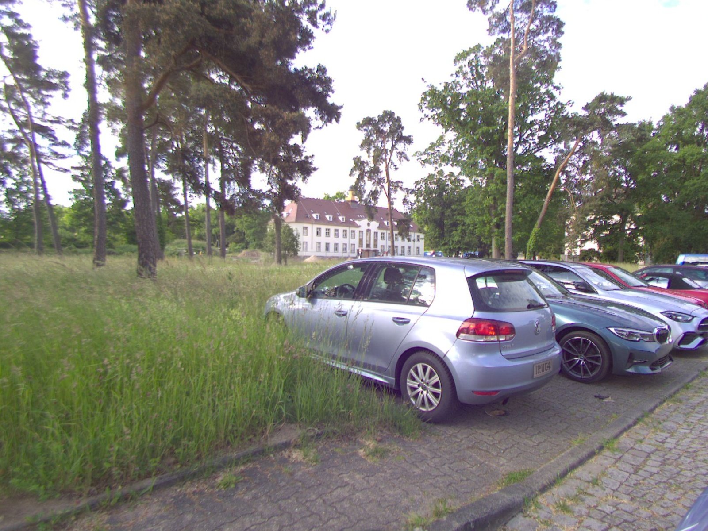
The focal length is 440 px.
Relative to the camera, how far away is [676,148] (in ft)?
203

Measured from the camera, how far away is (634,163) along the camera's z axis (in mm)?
56351

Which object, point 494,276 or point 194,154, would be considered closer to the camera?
point 494,276

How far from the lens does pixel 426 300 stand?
4229 millimetres

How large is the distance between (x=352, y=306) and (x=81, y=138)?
560 centimetres

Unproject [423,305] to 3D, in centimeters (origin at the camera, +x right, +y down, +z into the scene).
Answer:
(66, 36, 413)

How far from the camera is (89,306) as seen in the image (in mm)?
3799

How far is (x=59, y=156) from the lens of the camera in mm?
46924

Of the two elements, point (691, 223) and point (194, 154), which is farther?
point (691, 223)

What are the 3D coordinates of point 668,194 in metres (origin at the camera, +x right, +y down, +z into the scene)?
(46.63, -10.10, 62.69)

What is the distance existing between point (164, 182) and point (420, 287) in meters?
9.29

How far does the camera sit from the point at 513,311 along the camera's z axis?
3851 millimetres

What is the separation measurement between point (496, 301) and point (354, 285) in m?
1.58

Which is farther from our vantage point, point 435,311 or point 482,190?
point 482,190

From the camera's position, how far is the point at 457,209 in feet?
257

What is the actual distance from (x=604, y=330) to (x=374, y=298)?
115 inches

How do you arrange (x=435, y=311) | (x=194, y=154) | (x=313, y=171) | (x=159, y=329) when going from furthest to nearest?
(x=194, y=154) > (x=313, y=171) > (x=159, y=329) > (x=435, y=311)

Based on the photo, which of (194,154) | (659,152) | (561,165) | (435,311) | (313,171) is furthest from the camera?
(659,152)

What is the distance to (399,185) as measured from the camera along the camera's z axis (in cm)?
6222

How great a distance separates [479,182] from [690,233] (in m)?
28.4

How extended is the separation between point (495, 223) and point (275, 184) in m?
48.0

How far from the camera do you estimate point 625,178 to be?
183 feet

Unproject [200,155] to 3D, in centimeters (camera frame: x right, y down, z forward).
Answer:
(-411, -285, 1197)
